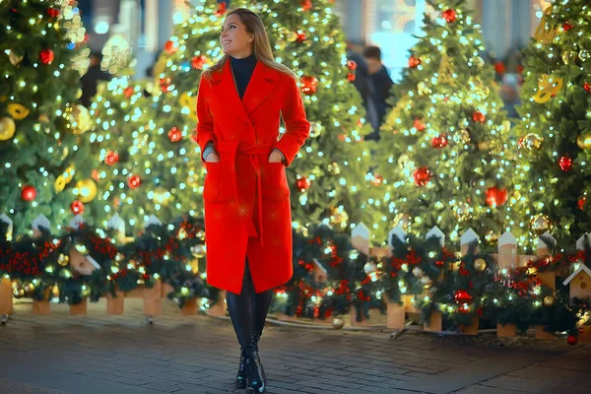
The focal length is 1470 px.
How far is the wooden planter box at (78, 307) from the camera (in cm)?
1091.5
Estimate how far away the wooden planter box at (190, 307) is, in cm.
1100.0
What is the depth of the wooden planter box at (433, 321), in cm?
1027.3
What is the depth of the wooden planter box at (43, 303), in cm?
1099.5
